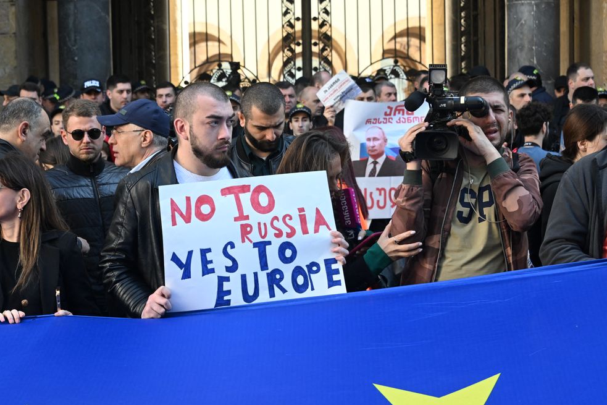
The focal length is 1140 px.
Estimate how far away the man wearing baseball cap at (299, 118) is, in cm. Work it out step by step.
Edge pixels: (298, 103), (298, 136)
Real size ≈ 28.2 cm
Size in pixels = 136 − 103 = 33 px
Distance = focal length × real size / size in pixels = 1140 × 28.2 / 33 = 974.2 cm
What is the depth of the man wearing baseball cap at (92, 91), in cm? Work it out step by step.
Edge pixels: (92, 78), (92, 101)
Real size ≈ 25.0 cm
Size in pixels = 101 − 78 = 23 px
Distance = focal length × real size / size in pixels = 1140 × 25.0 / 23 = 1239.1 cm
